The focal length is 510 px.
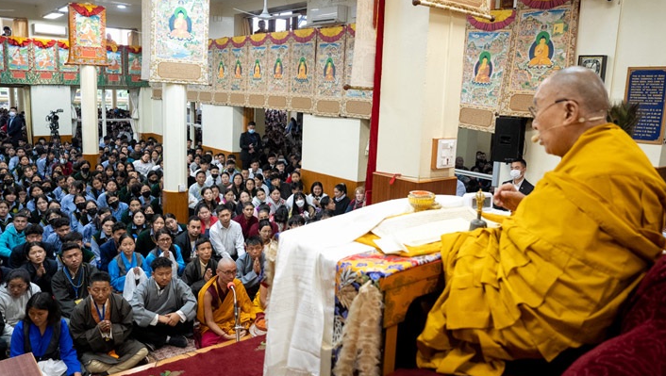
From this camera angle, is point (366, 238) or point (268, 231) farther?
point (268, 231)

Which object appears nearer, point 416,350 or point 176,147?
point 416,350

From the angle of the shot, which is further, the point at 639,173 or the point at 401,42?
the point at 401,42

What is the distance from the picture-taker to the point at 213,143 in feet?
47.9

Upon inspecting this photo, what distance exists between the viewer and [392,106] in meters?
3.73

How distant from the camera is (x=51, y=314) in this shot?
4.01 metres

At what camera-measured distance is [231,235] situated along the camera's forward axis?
6.84 meters

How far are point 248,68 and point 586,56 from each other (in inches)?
318

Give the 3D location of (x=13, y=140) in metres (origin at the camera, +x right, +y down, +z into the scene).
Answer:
(-9.63, -1.42, 15.32)

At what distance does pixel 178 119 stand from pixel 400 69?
16.7ft

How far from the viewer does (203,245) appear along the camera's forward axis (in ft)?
17.9

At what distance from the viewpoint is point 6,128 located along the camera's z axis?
17717 millimetres

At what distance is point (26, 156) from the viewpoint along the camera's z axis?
1102 cm

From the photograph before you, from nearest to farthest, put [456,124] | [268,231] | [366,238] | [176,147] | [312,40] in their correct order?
[366,238], [456,124], [268,231], [176,147], [312,40]

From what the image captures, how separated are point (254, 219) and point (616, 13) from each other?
529cm

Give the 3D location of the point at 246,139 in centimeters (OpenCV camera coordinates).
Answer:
(-214, -119, 1267)

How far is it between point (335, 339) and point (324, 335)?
1.9 inches

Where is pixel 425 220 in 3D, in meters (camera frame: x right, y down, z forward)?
(0.42, 0.14, 2.30)

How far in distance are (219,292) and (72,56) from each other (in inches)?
352

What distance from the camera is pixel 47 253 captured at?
5901 mm

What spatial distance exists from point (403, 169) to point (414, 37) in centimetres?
92

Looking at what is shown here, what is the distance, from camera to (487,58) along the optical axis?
734cm

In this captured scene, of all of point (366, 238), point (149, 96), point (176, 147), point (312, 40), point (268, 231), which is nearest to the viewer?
point (366, 238)
